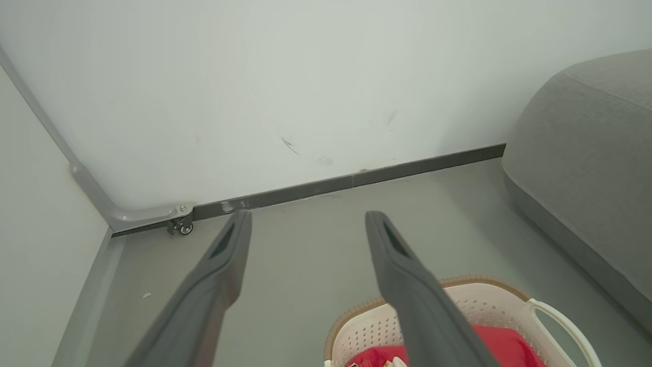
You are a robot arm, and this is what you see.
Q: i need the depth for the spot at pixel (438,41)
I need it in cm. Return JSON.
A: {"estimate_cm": 67.5}
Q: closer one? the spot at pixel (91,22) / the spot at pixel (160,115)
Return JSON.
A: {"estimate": "spot at pixel (91,22)"}
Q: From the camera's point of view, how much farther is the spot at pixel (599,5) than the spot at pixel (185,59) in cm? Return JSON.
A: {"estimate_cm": 9.6}
